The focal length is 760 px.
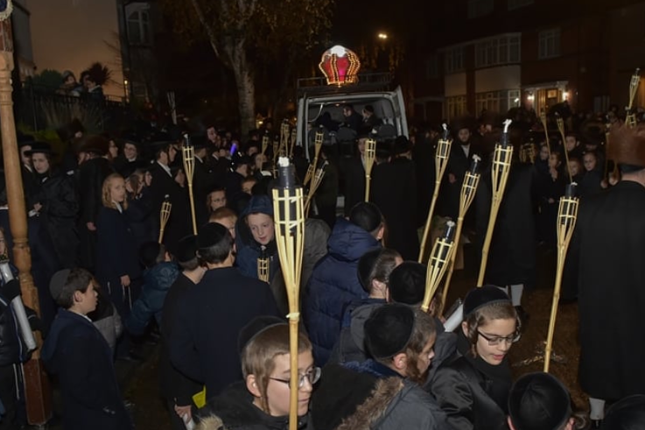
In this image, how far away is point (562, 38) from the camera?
1650 inches

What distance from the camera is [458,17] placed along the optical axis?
53137 millimetres

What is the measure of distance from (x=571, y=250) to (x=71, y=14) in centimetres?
3463

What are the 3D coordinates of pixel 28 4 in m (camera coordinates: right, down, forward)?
(-13.54, -9.65, 35.79)

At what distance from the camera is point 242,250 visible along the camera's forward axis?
20.6ft

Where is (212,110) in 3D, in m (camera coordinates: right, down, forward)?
(-5.52, -5.20, 38.54)

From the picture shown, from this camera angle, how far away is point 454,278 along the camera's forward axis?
11547 mm

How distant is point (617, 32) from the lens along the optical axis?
3738 cm

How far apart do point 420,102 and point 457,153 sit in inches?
1855

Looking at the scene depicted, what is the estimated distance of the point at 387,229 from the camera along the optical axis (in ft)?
34.5

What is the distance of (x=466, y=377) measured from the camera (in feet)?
11.2

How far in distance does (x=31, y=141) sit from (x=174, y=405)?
5491 millimetres

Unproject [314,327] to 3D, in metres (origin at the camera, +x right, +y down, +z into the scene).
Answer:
(-0.05, 0.75, 5.02)

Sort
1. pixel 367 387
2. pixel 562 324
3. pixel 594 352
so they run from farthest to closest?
pixel 562 324 > pixel 594 352 > pixel 367 387

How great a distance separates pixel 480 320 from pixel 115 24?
116 feet

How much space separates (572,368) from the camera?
750cm

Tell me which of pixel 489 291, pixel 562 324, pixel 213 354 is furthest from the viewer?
pixel 562 324

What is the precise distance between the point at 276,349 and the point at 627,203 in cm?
319

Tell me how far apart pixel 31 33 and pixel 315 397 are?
36.0m

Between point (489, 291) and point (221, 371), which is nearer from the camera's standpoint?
point (489, 291)

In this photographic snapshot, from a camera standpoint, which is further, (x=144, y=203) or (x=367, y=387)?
(x=144, y=203)

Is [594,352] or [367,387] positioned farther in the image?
[594,352]

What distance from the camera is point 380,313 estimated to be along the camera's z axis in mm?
3171
